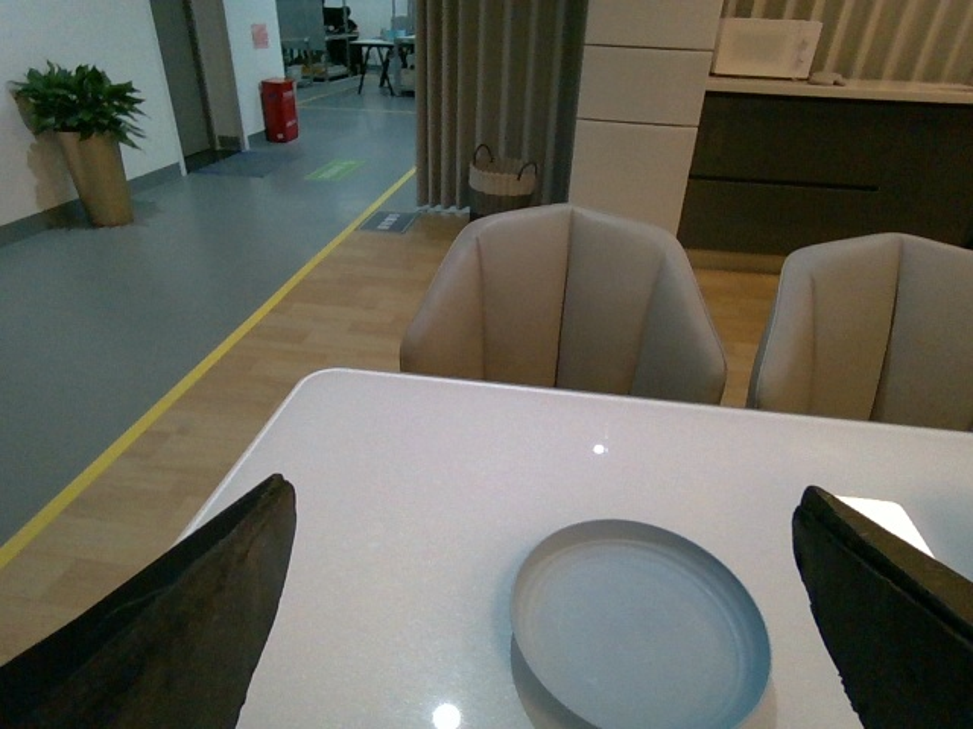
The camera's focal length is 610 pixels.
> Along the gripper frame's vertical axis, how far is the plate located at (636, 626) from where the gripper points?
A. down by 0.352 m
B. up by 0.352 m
A. down by 0.352 m
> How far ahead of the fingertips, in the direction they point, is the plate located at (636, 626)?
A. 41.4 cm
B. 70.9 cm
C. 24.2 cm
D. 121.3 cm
C. 24.2 cm
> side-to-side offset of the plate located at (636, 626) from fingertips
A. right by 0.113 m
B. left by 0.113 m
A. right by 0.113 m
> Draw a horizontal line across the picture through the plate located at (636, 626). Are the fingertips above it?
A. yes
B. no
A. yes
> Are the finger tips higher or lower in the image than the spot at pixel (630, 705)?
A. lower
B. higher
B. higher
